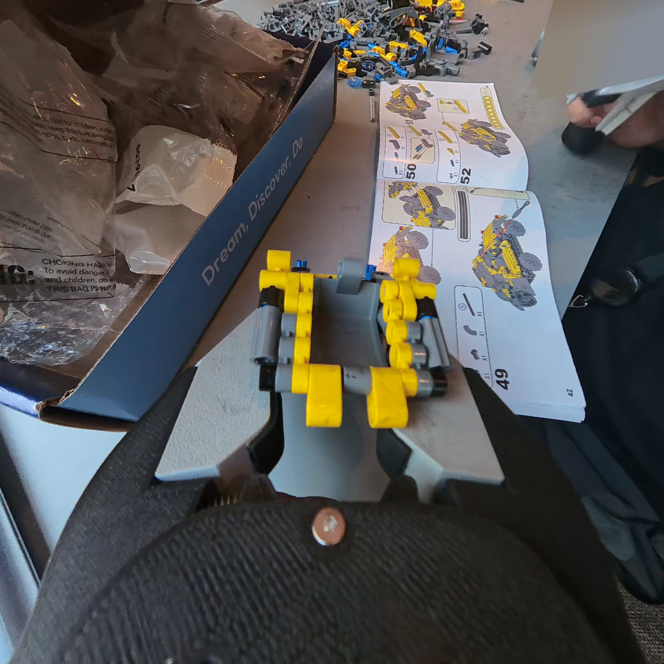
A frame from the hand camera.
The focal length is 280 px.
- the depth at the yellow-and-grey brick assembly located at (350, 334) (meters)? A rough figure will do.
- Somewhere near 0.10 m.
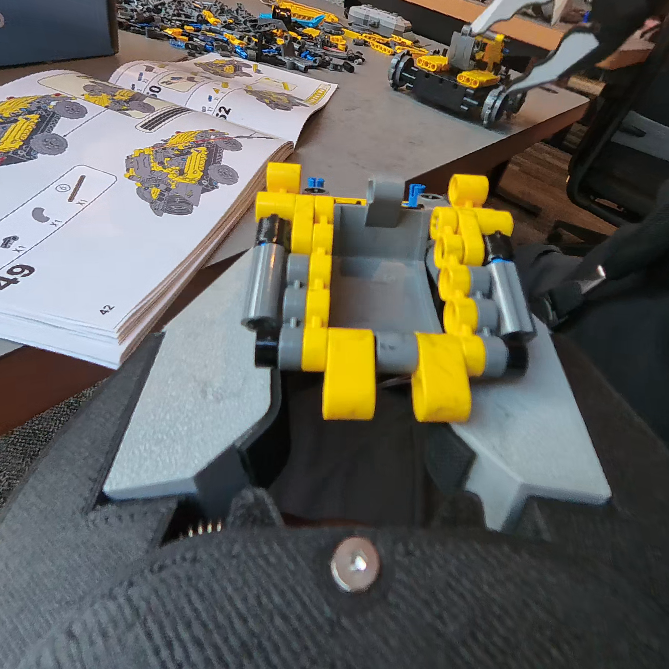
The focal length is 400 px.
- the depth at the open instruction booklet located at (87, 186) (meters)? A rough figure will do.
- Somewhere near 0.17 m.
